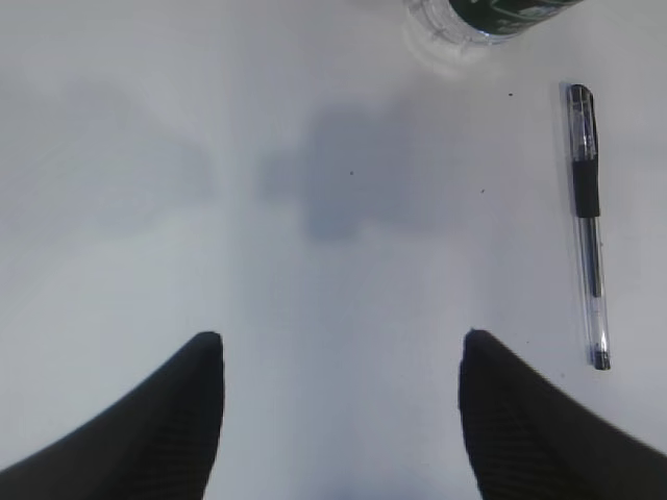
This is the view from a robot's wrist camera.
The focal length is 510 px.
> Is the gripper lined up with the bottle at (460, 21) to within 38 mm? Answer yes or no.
No.
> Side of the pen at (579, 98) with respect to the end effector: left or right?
Right.
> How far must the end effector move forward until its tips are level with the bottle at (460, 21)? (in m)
0.148 m.
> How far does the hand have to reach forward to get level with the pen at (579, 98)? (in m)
0.175 m.
